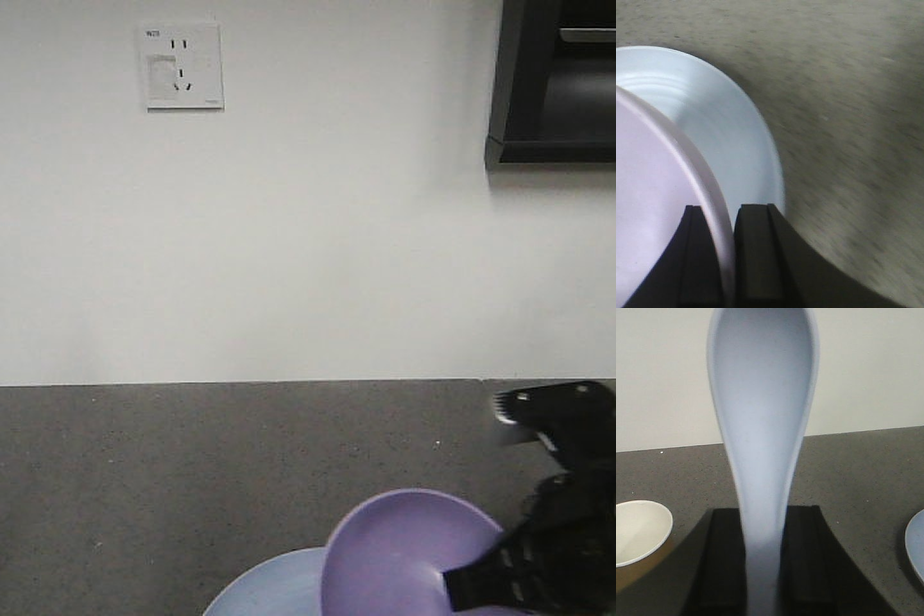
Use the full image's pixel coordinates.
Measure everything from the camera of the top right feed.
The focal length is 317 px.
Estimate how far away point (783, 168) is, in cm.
23.9
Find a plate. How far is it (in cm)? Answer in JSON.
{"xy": [717, 122], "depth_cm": 24.3}
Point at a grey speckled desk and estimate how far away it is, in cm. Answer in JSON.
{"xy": [845, 97], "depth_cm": 24.8}
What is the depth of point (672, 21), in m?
0.292
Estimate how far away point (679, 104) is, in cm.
25.2
